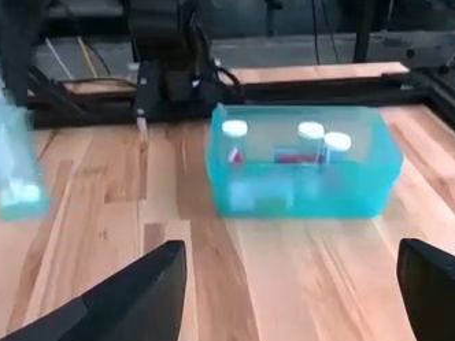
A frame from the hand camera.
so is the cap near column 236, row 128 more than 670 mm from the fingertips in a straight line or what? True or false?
False
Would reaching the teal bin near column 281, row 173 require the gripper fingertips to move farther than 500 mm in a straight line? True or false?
False
